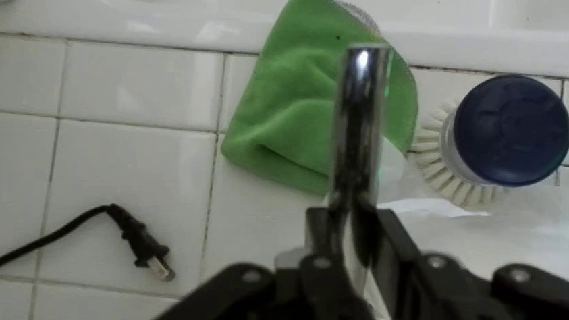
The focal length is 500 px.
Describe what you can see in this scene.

A white tiled counter holds a green cloth, a brush with a dark blue top and pale bristles, and a black cord ending in a plug. A shiny metal bar stands out in the middle, with the dark, blurry parts of a gripper along the bottom edge. Some white, sheet-like material lies on the right side.

is the point near (360, 117) further away than 20 centimetres from cam

no

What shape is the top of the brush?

Round

If you measured straight from the green cloth near (295, 111) to the blue-topped brush near (511, 129) with a ruler, what would you get (centimetres)? No need to be exact. Leave out the unit.

12

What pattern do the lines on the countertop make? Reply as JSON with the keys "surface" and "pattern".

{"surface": "countertop", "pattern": "grid of tile joints"}

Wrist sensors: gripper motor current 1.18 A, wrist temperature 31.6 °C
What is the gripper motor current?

1.18 A

